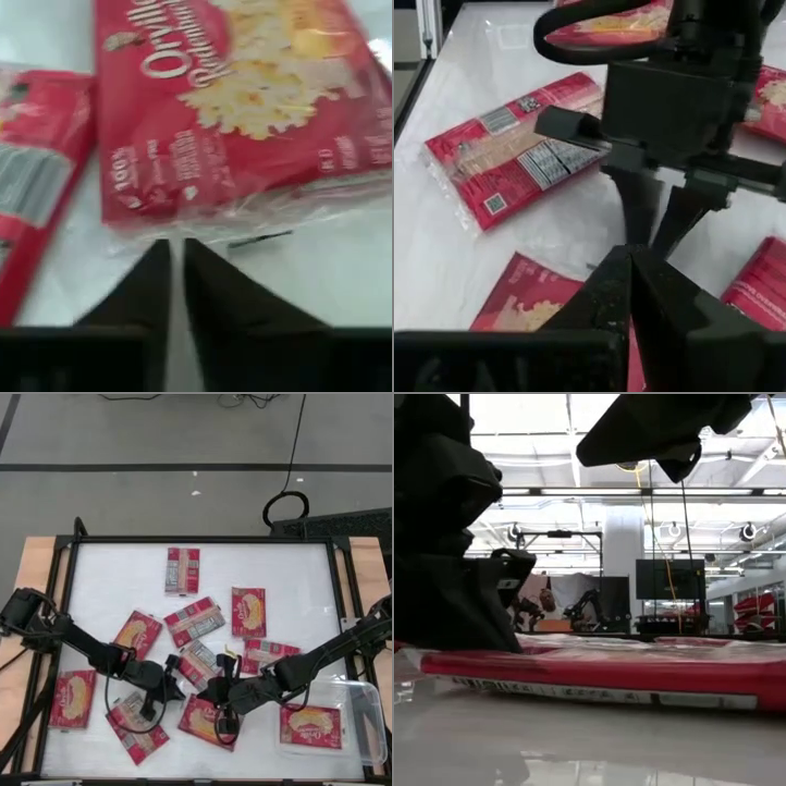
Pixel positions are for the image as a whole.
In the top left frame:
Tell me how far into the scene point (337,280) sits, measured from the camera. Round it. Around 4 in.
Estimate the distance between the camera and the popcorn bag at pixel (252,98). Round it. Around 5 in.
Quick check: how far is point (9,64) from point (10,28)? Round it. Around 2 in.
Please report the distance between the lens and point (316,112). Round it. Around 5 in.
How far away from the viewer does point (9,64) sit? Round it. Around 6 in.
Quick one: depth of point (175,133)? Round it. Around 5 in.
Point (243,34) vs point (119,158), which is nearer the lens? Point (119,158).
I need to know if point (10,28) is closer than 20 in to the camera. Yes.
